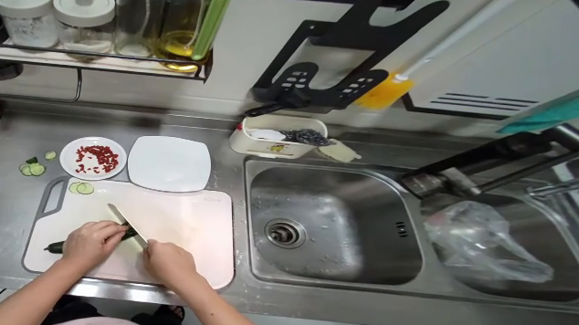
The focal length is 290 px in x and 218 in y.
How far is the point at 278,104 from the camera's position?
633mm

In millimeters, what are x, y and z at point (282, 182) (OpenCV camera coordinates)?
(-11, 70, 893)

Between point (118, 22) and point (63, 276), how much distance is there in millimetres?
484

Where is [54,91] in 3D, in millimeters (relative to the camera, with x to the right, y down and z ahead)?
(-453, -224, 516)

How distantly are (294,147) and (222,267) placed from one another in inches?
15.15

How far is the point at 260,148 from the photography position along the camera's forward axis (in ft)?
2.416

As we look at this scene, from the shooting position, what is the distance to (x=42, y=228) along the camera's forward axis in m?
0.400

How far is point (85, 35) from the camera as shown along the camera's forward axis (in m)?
0.369

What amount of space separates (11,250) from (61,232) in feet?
0.345

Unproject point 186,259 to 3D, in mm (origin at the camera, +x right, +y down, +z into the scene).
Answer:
(-128, 189, 417)

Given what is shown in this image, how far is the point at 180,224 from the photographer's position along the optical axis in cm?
55.5

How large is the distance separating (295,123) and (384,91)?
6.09 inches

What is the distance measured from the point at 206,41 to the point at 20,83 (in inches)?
17.24

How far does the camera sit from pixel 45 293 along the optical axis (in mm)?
279

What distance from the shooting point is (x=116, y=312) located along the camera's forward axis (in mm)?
849

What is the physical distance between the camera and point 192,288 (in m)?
0.372

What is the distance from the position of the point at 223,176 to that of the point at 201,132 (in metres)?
0.149

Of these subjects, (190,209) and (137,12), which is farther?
(190,209)

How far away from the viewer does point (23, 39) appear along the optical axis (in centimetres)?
31.9
